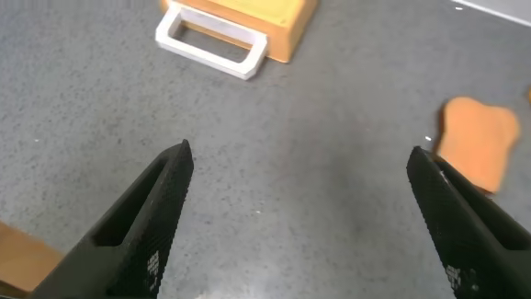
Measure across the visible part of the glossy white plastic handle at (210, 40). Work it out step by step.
Physical span ~ 6.2 cm
Endpoints: (203, 63), (219, 18)
Span in pixels = sqrt((219 - 203)**2 + (63 - 18)**2) = 48 px
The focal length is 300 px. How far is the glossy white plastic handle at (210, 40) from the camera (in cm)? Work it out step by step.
Distance from the camera = focal length * physical span / span in pixels = 300 * 6.2 / 48 = 38.8 cm
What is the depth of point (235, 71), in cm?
38.2
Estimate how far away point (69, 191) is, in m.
0.392
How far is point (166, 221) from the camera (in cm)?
9.9
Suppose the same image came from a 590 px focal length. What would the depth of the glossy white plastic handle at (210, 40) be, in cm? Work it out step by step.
Distance from the camera = focal length * physical span / span in pixels = 590 * 6.2 / 48 = 76.2 cm
